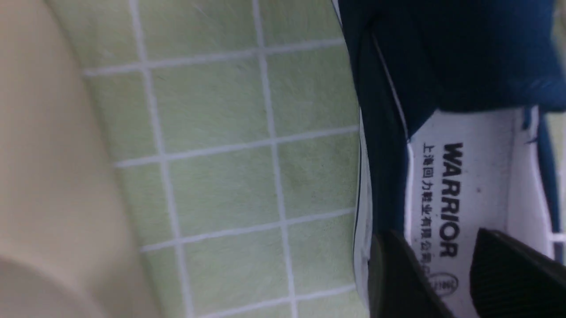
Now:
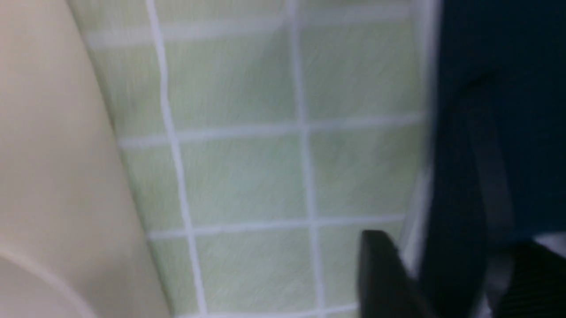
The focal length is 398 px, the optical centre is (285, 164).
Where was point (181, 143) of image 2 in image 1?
[165, 164]
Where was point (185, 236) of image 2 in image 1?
[173, 246]
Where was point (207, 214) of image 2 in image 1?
[191, 226]
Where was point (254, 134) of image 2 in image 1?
[229, 153]
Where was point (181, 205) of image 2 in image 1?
[168, 220]
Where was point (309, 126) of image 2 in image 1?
[276, 143]
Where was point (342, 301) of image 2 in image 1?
[314, 291]
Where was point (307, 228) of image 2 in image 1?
[280, 229]
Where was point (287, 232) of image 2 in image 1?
[263, 235]
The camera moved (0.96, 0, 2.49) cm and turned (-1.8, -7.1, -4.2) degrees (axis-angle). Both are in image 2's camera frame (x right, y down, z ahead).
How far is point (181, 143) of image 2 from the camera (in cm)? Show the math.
Same point in image 1: (165, 164)
Lens distortion: small
With the camera's turn undone = (165, 164) rotated by (1.8, 7.1, 4.2) degrees = (218, 145)
Shift in x = 218 − 181 = 37 px
Pixels from centre = 218 − 285 = -67 px
Depth = (focal length × move right − pixels from centre × move ahead) / shift = (398 × 0.96 − (-67) × 2.49) / 37 = (382.08 − (-166.83)) / 37 = 548.91 / 37 = 14.8 cm
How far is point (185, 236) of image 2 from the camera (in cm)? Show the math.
Same point in image 1: (173, 246)
Lens distortion: small
With the camera's turn undone = (173, 246) rotated by (1.8, 7.1, 4.2) degrees = (220, 225)
Shift in x = 220 − 185 = 35 px
Pixels from centre = 220 − 285 = -65 px
Depth = (focal length × move right − pixels from centre × move ahead) / shift = (398 × 0.96 − (-65) × 2.49) / 35 = (382.08 − (-161.85)) / 35 = 543.93 / 35 = 15.5 cm
